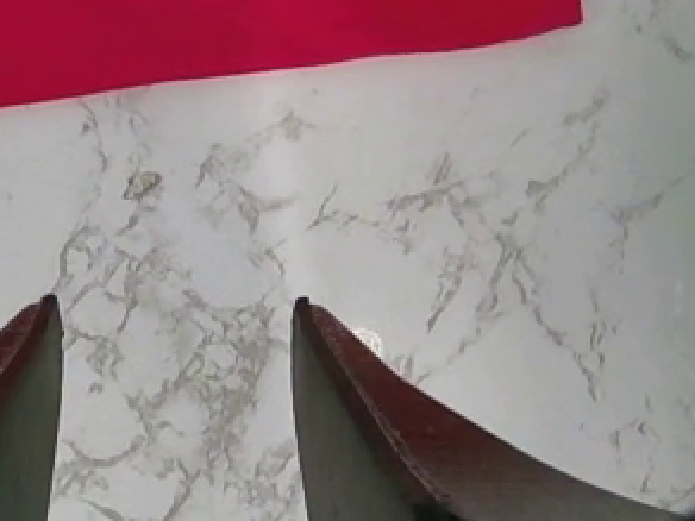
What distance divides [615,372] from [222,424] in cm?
11.9

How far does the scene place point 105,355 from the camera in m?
0.28

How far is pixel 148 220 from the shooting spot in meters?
0.28

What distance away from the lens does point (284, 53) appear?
0.29 m

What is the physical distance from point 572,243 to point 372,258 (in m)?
0.06

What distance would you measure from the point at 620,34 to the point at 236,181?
128mm

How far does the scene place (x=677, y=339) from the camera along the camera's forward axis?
302 millimetres

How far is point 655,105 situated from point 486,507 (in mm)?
250

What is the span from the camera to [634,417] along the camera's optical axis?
30.0 cm

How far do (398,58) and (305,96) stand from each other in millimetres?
31

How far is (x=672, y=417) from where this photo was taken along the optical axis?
30.1cm

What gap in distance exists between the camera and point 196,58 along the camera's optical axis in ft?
0.94

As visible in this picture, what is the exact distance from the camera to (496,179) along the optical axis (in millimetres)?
297

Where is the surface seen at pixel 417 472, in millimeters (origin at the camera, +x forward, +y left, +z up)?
(86, -6, -19)

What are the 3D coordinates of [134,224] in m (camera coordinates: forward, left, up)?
(0.284, 0.066, 0.011)

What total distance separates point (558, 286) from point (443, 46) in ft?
0.27

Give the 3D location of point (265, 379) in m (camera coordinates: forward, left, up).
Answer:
(0.288, 0.026, -0.036)

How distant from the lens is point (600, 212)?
0.984 ft
